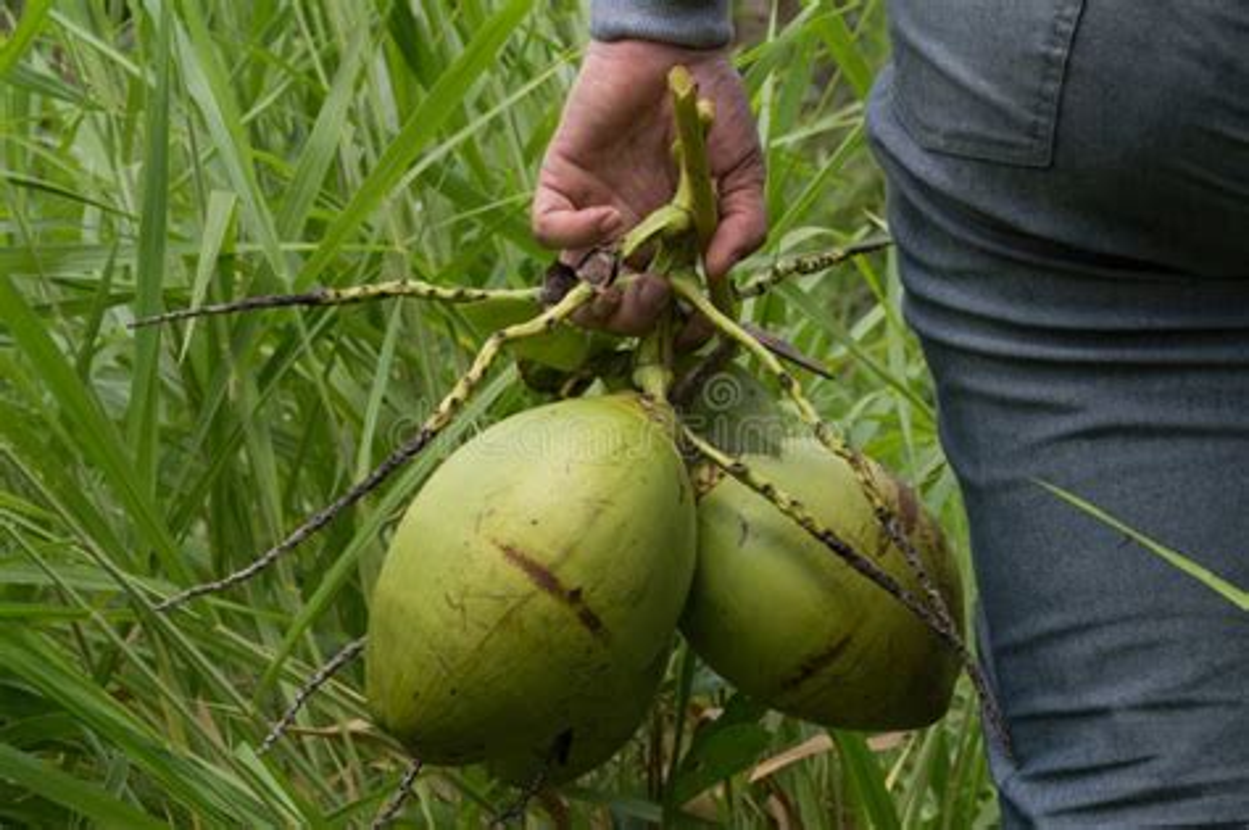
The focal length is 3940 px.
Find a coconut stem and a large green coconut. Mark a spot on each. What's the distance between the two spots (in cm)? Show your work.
Coconut stem: pixel (404, 449), depth ~ 183.7 cm
Large green coconut: pixel (536, 591), depth ~ 181.7 cm
Offset in the image plane ~ 9.0 cm
Depth offset = 183.7 - 181.7 = 2.0 cm
Distance = sqrt(offset in the image plane**2 + depth offset**2) = sqrt(9.0**2 + 2.0**2) = 9.2 cm
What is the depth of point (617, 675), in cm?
185.5
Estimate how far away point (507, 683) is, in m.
1.83
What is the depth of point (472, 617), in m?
1.82
